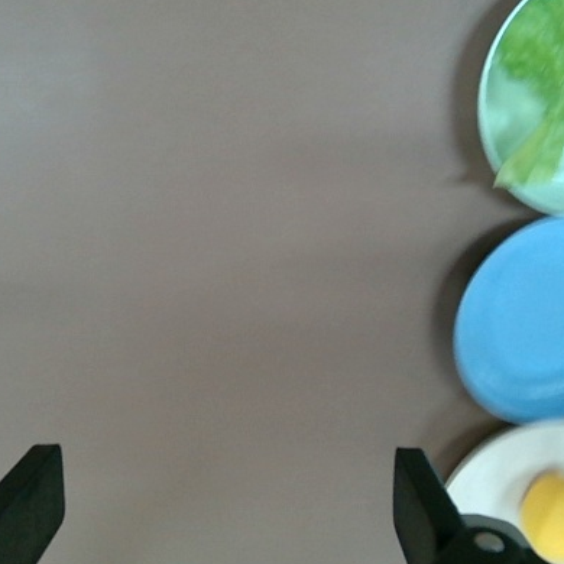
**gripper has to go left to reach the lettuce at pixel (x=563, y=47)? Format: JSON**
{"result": false}

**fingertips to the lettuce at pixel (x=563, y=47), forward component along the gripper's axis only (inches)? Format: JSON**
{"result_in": 11.8}

